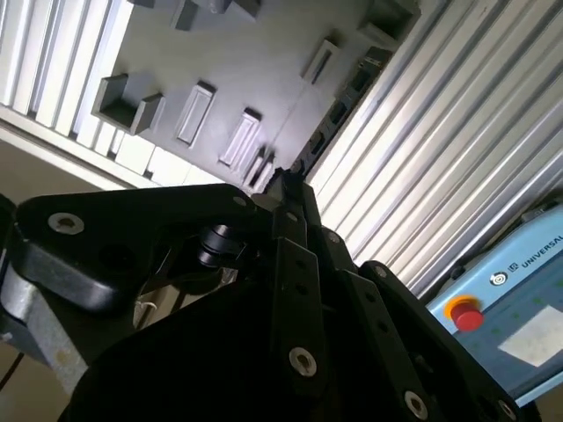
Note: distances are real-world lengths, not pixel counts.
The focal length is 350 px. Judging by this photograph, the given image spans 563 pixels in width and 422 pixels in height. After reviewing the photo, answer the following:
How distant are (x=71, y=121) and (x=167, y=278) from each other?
0.312 metres

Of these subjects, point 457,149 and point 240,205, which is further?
point 457,149

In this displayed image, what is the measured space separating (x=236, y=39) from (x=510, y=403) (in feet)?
0.975

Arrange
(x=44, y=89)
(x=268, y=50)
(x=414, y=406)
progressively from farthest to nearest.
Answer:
(x=44, y=89)
(x=268, y=50)
(x=414, y=406)

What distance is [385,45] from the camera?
27.5 centimetres

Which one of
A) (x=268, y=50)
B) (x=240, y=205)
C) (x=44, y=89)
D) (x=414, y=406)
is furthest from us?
(x=44, y=89)

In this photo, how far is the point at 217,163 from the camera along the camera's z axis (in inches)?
13.03

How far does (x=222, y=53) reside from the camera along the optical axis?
29.6 centimetres

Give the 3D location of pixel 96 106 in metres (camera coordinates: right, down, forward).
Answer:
(-0.151, -0.085, 0.282)

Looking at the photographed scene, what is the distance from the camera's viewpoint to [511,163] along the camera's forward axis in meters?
0.339

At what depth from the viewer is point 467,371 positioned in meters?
0.083

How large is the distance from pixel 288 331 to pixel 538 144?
0.370m

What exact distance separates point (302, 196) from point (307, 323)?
0.262ft

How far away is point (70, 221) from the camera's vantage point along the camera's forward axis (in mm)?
72

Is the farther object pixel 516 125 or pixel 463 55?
pixel 516 125

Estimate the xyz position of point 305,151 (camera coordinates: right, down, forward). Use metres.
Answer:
(0.012, -0.029, 0.172)

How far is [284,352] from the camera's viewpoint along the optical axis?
6.3cm

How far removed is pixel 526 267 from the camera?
343 mm

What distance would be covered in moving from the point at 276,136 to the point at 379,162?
105mm

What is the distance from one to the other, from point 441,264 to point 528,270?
0.082 m

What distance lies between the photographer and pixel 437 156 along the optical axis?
338 mm

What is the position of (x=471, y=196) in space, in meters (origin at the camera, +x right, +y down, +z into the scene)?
(0.197, -0.014, 0.356)

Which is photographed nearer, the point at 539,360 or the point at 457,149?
the point at 457,149
